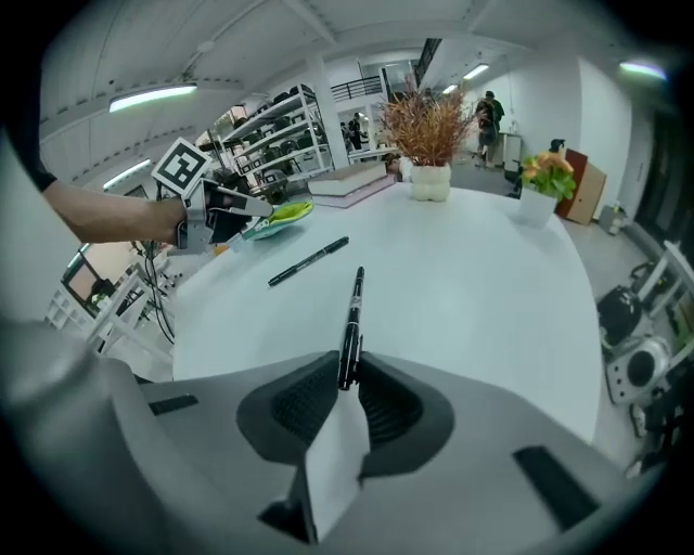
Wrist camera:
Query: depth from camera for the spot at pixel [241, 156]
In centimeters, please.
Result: It's 252.6 cm away.
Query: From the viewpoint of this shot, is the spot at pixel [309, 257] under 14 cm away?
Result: no
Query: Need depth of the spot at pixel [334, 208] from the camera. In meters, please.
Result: It's about 0.428 m away.
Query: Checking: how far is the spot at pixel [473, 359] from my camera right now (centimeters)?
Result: The depth is 11.0 cm.
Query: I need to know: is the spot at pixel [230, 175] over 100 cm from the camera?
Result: yes
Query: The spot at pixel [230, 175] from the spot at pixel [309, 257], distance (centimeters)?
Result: ~364.9 cm
